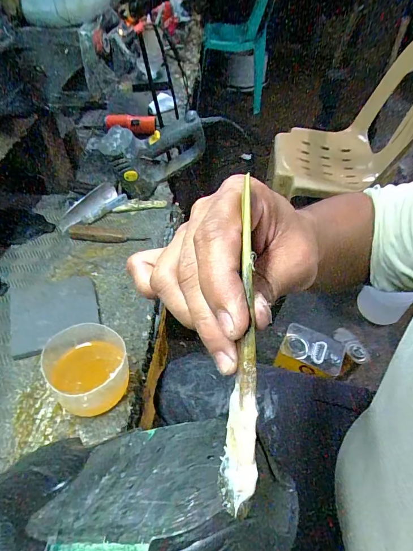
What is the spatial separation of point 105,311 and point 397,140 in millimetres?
1024

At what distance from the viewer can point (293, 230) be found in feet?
0.625

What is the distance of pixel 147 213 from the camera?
0.657 m

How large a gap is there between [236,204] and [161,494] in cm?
13.7

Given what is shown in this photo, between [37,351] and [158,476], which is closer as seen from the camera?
[158,476]

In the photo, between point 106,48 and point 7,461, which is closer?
point 7,461

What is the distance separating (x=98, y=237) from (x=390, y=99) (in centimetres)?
108.9

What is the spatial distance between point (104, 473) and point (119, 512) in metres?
0.042

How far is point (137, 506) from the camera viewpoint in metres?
0.153

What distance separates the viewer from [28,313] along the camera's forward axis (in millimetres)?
512

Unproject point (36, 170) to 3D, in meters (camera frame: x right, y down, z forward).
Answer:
(-0.338, -0.209, 0.677)

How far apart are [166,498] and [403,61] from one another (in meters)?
1.358

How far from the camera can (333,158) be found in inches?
46.87

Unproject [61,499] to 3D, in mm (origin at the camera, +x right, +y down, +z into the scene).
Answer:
(-79, 122, 185)

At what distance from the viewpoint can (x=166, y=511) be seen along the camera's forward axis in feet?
0.468

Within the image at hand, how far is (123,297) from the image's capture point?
53.2 cm

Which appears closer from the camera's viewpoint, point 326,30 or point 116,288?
point 116,288

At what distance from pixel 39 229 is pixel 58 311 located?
232 millimetres

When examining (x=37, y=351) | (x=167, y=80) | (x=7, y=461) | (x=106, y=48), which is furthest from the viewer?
(x=167, y=80)

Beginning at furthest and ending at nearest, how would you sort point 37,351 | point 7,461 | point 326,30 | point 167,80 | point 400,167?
point 167,80, point 400,167, point 326,30, point 37,351, point 7,461

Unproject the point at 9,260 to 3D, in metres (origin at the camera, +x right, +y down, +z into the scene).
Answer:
(-0.346, -0.026, 0.599)

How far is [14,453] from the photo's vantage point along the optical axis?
1.290 feet

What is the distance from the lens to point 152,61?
0.961 metres
